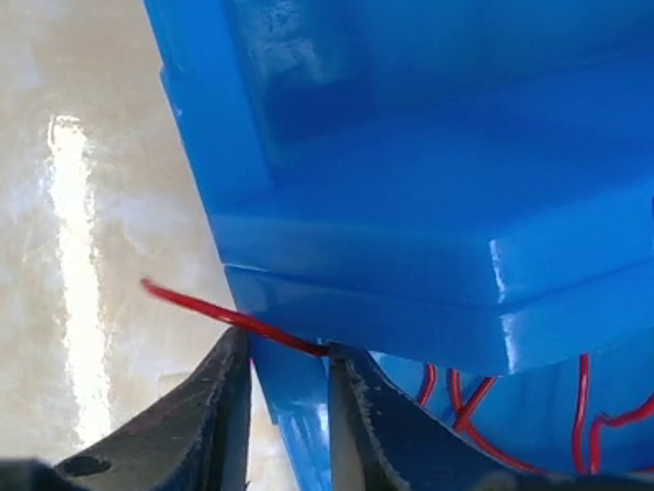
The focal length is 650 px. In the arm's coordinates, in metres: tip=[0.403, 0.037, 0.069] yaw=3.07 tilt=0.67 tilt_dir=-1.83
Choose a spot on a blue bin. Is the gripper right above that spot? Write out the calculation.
Blue bin: pixel (514, 203)
Where the gripper would land: (291, 338)
Gap right in the image ≈ 0.025 m
Gap up in the image ≈ 0.039 m
Image right, in the arm's axes = (cos(yaw), sin(yaw)) = (cos(3.07), sin(3.07)) = (-0.997, 0.072)
Image up, in the arm's axes = (-sin(yaw), cos(yaw)) = (-0.072, -0.997)
Move = gap right * image right + gap up * image up = 0.025 * (-0.997, 0.072) + 0.039 * (-0.072, -0.997) = (-0.028, -0.037) m
Target = tip + move = (0.403, 0.037) + (-0.028, -0.037) = (0.375, 0.000) m
Distance to move = sqrt((-0.028)^2 + (-0.037)^2) = 0.046 m
Lined up (within 0.02 m)? 0.046 >= 0.02, so no
